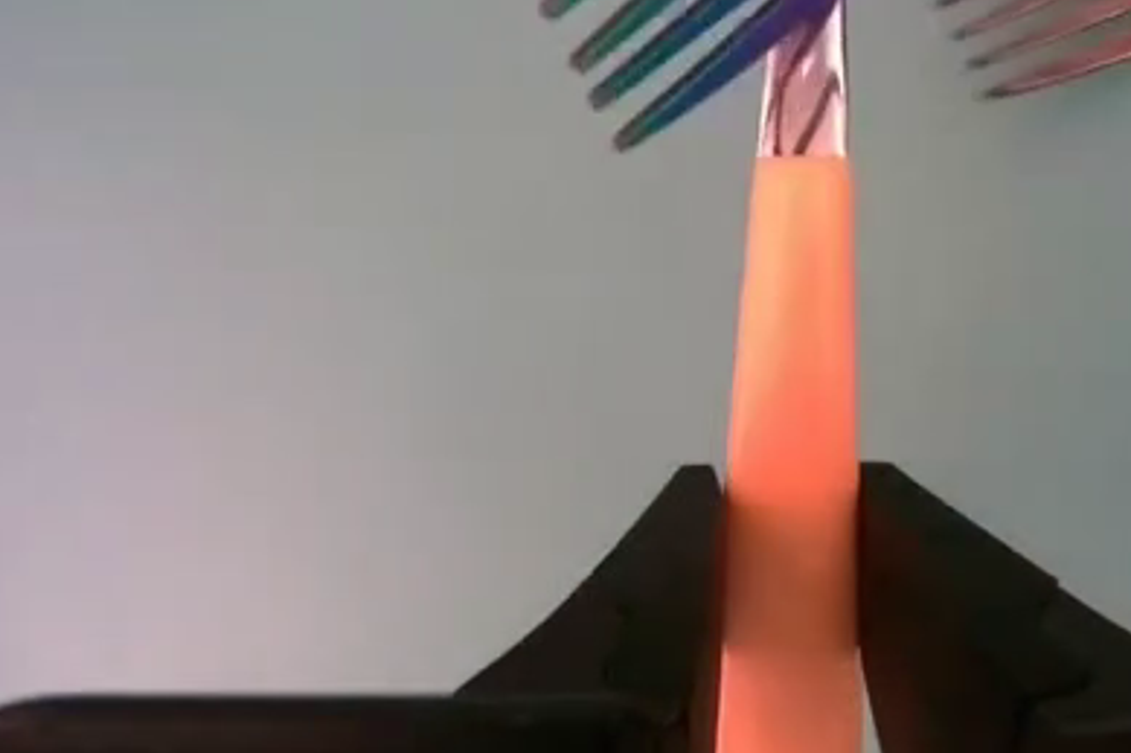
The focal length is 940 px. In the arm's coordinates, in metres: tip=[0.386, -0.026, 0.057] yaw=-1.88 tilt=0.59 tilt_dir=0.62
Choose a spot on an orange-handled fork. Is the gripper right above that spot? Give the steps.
Orange-handled fork: pixel (789, 391)
Where the gripper would land: (932, 444)
Error right in the image ≈ 0.006 m (measured parallel to the ground, though from here the point appears left of the landing spot)
Error up in the image ≈ 0.014 m
Image right, in the arm's axes = (cos(yaw), sin(yaw)) = (cos(-1.88), sin(-1.88)) = (-0.304, -0.953)
Image up, in the arm's axes = (-sin(yaw), cos(yaw)) = (0.953, -0.304)
Move = error right · image right + error up · image up = 0.006 · (-0.304, -0.953) + 0.014 · (0.953, -0.304) = (0.012, -0.010) m
New position = tip + move = (0.386, -0.026) + (0.012, -0.010) = (0.398, -0.036) m
Length of the move = √(0.012² + (-0.010)²) = 0.016 m
Lined up (within 0.02 m)? 0.016 < 0.02, so yes
